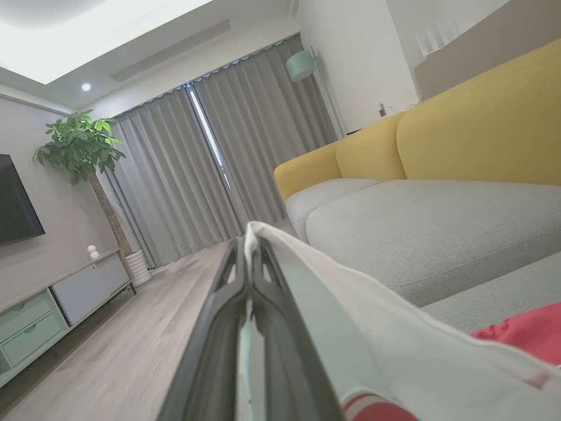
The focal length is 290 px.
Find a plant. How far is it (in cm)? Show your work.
Pixel: (80, 151)
Opposite edges: (66, 119), (88, 177)
Apparent size = √((88 − 66)² + (177 − 119)²) = 62 px
Physical size ≈ 60.5 cm
Distance from the camera = focal length × physical size / apparent size = 290 × 60.5 / 62 = 283.0 cm
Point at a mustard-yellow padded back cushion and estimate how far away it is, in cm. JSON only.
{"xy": [521, 126], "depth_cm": 74.6}
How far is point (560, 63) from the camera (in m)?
0.606
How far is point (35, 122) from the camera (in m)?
2.824
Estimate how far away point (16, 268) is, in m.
2.048
